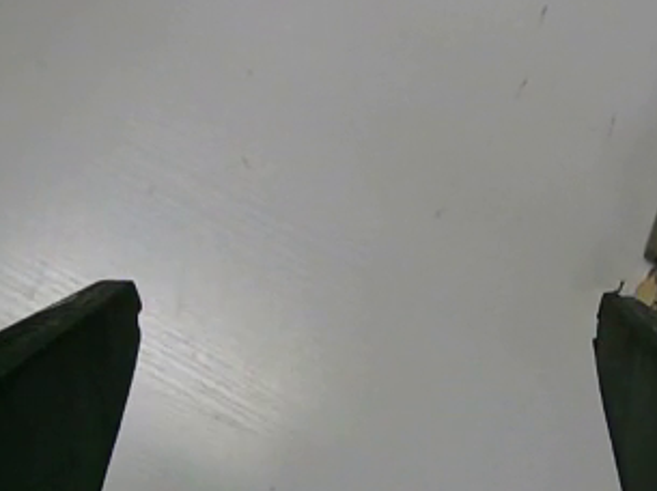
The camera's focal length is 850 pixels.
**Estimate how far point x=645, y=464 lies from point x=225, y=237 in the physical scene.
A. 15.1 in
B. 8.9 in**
A

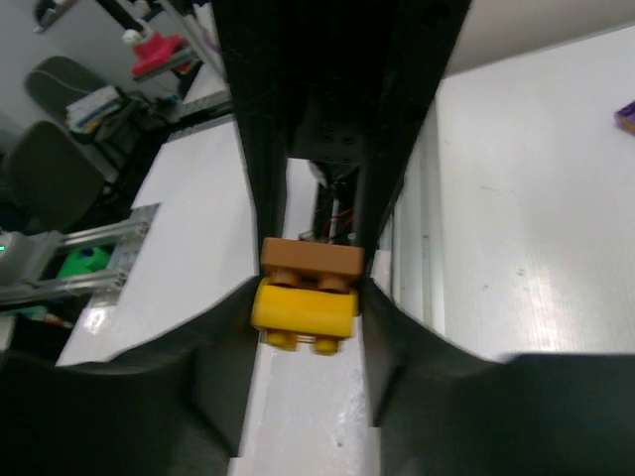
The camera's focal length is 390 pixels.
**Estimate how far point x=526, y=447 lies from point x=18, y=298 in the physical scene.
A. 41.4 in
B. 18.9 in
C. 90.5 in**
A

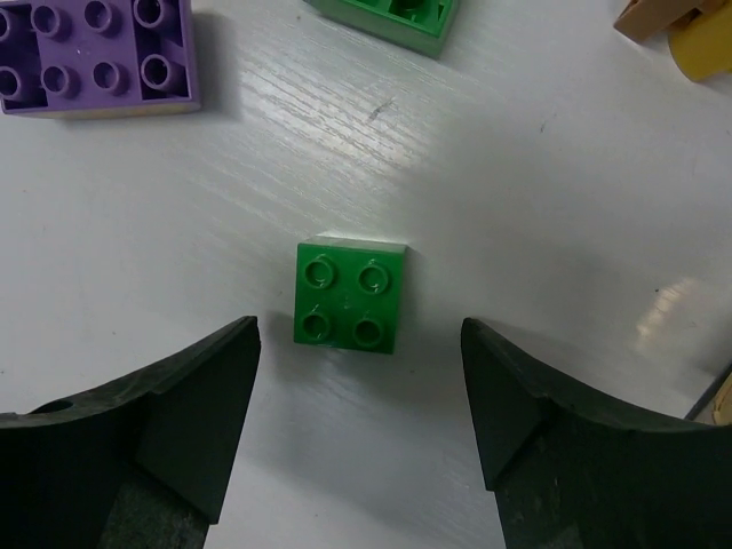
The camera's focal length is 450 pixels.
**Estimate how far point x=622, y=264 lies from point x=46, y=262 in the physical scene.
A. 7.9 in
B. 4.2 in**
A

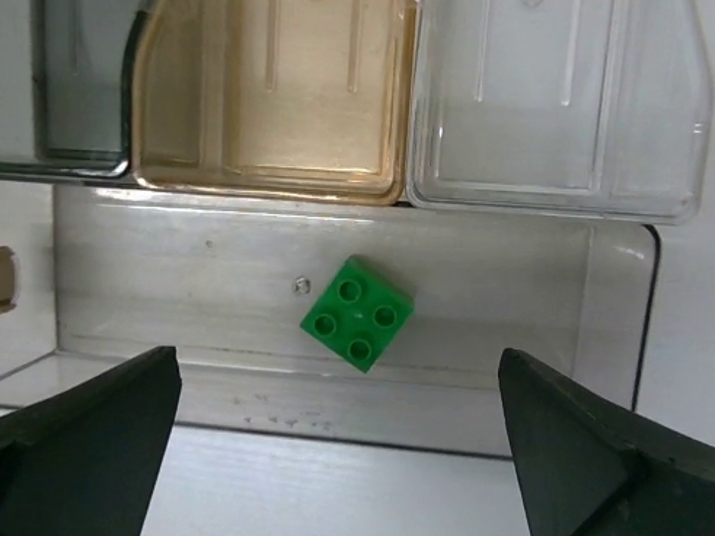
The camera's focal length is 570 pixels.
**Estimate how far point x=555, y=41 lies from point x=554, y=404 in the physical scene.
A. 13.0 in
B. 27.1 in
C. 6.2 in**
C

